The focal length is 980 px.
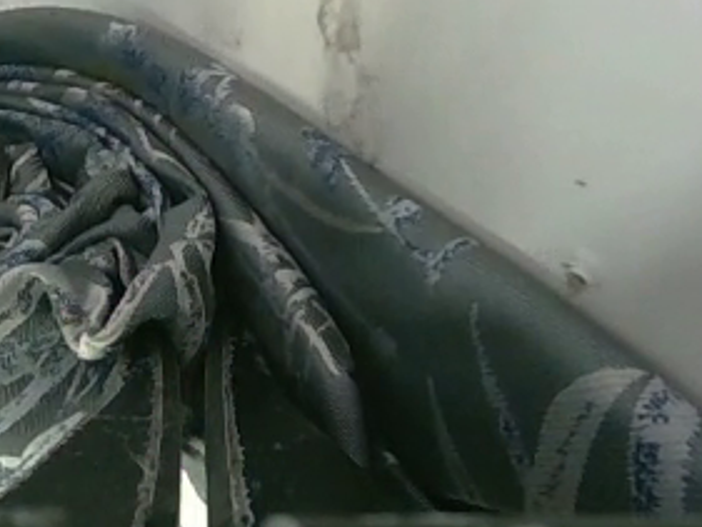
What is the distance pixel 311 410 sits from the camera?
114 millimetres

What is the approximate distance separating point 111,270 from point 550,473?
0.205 feet

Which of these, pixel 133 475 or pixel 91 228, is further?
pixel 91 228

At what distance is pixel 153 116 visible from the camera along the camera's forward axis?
13.3 cm

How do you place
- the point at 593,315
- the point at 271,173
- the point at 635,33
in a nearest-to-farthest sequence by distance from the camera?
1. the point at 635,33
2. the point at 593,315
3. the point at 271,173

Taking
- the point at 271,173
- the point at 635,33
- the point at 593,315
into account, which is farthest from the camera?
the point at 271,173

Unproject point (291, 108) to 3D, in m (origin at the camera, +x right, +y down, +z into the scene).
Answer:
(-0.007, -0.018, 0.113)

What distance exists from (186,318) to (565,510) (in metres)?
0.05

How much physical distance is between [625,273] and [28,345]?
0.08 metres

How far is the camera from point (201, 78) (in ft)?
0.40

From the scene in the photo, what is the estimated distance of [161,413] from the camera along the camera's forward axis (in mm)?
102

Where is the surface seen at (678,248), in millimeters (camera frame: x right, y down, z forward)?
(24, -1, 77)

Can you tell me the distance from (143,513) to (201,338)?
53 mm

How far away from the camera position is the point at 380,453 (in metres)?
0.12

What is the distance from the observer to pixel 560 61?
0.08 meters

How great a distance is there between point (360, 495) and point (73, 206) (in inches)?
2.63

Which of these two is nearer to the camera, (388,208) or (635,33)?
(635,33)

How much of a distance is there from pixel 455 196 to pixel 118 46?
0.06m

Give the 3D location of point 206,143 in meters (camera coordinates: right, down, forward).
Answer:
(-0.019, -0.016, 0.126)

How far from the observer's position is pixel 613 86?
0.07 m

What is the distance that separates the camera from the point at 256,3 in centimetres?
10.7

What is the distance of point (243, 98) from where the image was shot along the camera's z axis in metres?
0.12
